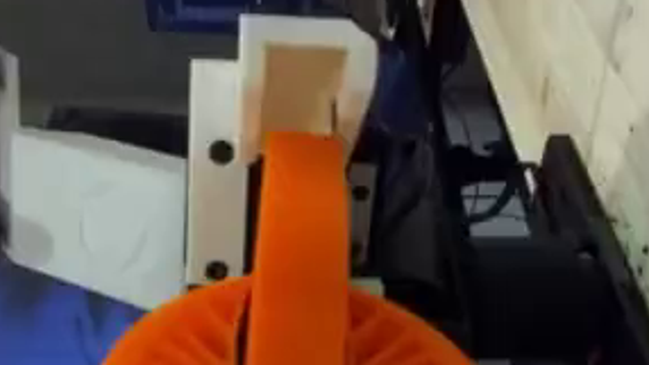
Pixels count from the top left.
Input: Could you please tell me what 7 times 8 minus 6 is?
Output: Seven times eight minus six is 50.
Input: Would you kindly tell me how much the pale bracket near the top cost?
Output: I can't tell its price from the photo
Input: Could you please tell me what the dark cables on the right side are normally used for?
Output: Carrying power or signals
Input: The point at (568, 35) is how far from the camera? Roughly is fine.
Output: 468 mm.
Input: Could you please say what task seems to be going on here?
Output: Possibly reaching toward or testing some mounted equipment
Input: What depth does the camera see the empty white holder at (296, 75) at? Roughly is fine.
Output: 208 mm.
